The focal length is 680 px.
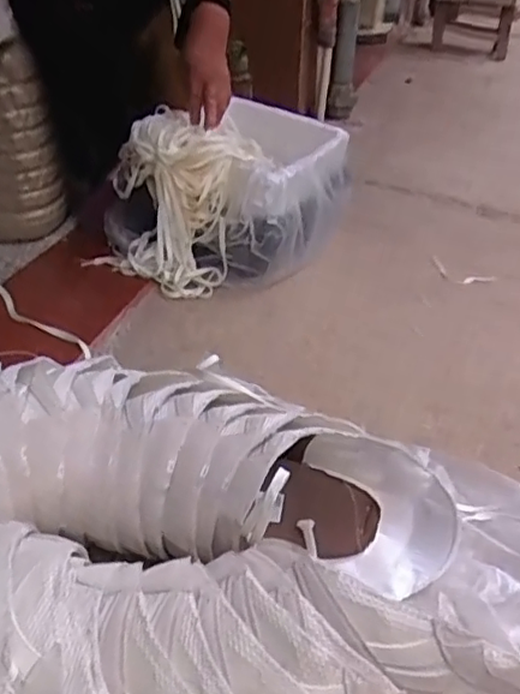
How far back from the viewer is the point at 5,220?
1.10 meters

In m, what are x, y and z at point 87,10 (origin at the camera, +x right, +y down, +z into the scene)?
(-0.273, -0.527, 1.108)

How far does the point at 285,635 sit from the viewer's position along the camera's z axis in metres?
0.41

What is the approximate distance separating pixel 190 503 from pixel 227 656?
0.15 meters

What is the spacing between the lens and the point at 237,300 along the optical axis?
1.01 metres

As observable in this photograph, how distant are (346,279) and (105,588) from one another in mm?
731

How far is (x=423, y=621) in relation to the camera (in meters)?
0.44

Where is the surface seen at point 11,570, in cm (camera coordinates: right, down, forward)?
(-16.1, 14.5, 42.4)

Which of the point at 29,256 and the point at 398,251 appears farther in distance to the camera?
the point at 398,251

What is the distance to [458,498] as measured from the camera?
2.442ft

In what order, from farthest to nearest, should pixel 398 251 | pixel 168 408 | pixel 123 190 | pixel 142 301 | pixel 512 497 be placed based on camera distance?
pixel 398 251 → pixel 123 190 → pixel 142 301 → pixel 512 497 → pixel 168 408

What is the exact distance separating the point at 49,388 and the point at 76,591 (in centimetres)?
19.8

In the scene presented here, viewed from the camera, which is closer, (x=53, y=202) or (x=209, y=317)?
(x=209, y=317)

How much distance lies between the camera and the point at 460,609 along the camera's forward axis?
603 millimetres

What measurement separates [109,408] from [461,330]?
0.65 metres

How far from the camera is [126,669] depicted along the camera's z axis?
0.40 meters

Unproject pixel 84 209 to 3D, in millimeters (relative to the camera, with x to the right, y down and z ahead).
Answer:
(-339, -264, 1327)

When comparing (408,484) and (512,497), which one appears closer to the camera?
(408,484)

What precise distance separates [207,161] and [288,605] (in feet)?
2.25

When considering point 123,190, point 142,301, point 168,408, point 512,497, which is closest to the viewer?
point 168,408

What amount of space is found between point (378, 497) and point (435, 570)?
0.09m

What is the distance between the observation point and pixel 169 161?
968mm

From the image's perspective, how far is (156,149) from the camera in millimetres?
981
